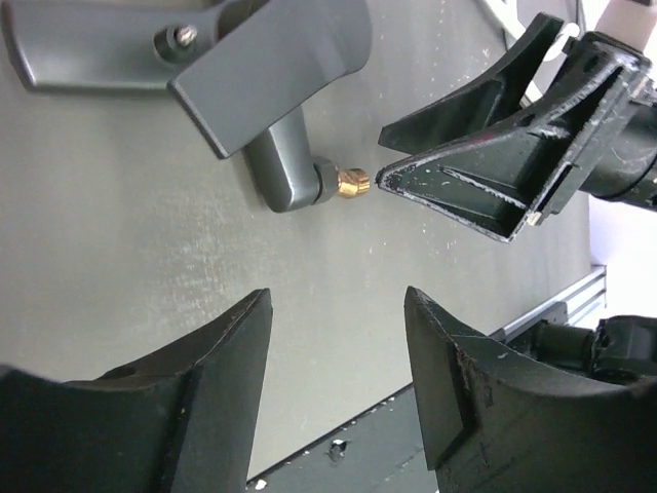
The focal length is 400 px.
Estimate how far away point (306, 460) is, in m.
0.28
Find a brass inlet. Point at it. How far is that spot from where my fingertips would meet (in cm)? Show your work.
Where the fingertips would meet: pixel (336, 298), depth ~ 14.9 cm
Brass inlet: pixel (352, 180), depth ~ 26.4 cm
Ahead = object depth - fingertip depth = 26.4 - 14.9 = 11.5 cm
Right of the fingertips ~ 1.1 cm
Down from the fingertips ~ -6.3 cm
Distance = sqrt(ahead**2 + right**2 + down**2) = sqrt(11.5**2 + 1.1**2 + (-6.3)**2) = 13.2 cm
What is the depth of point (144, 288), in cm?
20.6
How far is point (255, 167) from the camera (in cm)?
23.8
